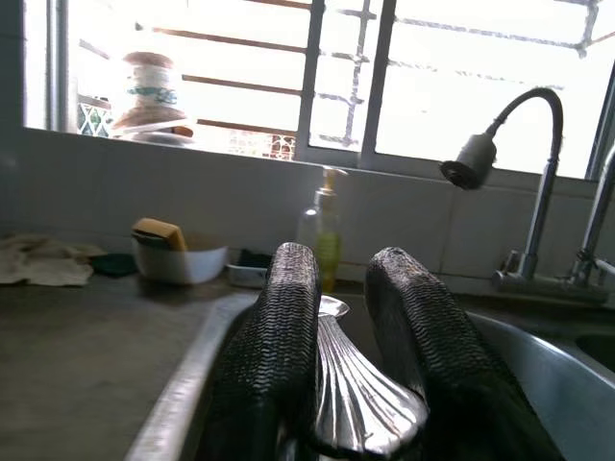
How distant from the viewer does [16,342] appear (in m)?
0.36

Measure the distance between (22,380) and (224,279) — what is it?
0.31 m

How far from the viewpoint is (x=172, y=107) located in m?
0.84

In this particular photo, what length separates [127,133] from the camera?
2.659 ft

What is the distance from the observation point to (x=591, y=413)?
0.46 m

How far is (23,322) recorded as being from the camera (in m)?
0.40

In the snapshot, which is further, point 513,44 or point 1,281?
point 513,44

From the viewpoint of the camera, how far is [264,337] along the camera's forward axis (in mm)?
62

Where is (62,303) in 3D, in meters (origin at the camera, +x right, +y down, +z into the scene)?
(-0.287, 0.091, 0.453)

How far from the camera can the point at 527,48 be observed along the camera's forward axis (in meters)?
0.77

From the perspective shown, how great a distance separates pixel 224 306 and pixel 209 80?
20.50 inches

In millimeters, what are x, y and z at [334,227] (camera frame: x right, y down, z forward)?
(39, 2, 599)

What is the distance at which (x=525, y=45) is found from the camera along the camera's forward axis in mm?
767

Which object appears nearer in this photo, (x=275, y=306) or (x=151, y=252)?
(x=275, y=306)

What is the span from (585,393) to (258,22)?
81.5 cm

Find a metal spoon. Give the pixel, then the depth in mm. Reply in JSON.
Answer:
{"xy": [360, 404], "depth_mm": 61}

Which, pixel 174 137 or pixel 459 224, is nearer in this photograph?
pixel 459 224

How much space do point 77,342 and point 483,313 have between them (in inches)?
21.98
